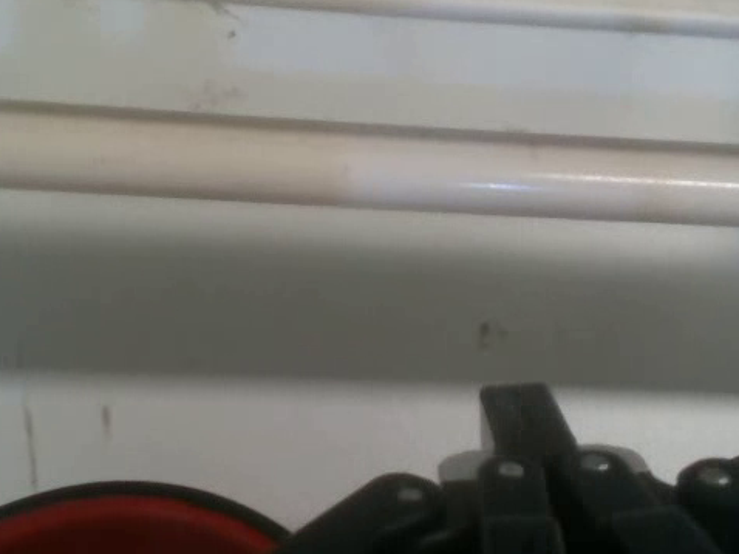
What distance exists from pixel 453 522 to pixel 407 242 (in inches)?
8.26

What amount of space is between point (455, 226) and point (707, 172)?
0.122m

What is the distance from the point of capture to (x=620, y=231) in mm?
348

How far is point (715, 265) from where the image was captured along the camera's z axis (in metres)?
0.349

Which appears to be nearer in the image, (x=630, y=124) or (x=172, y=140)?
(x=172, y=140)

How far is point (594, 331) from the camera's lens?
1.101ft

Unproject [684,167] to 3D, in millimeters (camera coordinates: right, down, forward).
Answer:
(76, -26, 229)

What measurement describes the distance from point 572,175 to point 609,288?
126mm

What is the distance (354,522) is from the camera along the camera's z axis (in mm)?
124

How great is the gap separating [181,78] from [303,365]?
0.115m

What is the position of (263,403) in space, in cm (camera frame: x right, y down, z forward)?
(-3.5, 4.2, 31.2)

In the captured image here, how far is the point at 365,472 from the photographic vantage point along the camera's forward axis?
31.0 cm

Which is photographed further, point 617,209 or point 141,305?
point 141,305

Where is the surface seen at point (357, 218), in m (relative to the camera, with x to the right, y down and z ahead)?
(-0.004, -0.021, 0.335)

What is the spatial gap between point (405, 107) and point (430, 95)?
11 mm

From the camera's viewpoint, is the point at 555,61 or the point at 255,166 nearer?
the point at 255,166

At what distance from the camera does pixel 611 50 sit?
368 millimetres

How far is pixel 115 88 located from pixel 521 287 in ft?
0.532

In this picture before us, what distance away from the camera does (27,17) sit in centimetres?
33.7

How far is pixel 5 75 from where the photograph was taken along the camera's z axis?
33.0cm

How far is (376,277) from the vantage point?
33.0 centimetres
